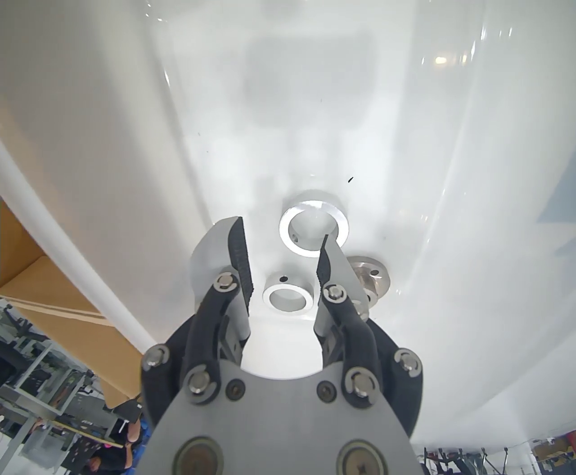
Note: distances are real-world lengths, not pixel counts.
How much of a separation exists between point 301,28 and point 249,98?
4.3cm

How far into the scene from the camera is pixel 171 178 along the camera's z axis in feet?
0.538

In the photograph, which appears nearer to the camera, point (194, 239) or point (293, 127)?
point (293, 127)

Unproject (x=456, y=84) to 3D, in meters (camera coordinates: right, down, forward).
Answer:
(0.093, -0.083, 0.105)

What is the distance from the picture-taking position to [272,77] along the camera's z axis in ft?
0.383

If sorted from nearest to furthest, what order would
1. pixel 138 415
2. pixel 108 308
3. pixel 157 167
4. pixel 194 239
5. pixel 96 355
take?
pixel 108 308
pixel 157 167
pixel 194 239
pixel 96 355
pixel 138 415

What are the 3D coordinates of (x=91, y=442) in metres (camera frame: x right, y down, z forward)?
(-2.581, 2.750, 2.562)

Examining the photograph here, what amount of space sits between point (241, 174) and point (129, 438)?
4.730 meters

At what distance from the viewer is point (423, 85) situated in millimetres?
108

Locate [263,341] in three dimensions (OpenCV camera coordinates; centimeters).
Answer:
(-2.4, 13.7, 29.0)

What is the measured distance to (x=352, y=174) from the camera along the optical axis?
14.2 centimetres

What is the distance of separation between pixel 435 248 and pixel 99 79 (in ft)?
0.845

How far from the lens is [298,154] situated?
139 mm

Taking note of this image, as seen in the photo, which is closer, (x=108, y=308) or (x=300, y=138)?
(x=108, y=308)

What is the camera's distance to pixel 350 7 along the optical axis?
0.308ft

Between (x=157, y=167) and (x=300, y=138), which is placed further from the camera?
(x=157, y=167)

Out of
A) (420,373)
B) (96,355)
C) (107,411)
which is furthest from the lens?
(107,411)

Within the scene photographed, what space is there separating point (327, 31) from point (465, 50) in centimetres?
7.0

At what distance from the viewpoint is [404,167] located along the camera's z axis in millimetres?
135

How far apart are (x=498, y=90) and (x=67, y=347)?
51.7 cm

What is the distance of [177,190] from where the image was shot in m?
0.170

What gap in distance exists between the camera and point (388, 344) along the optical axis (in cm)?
7.6

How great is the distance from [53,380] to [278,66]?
15.738ft
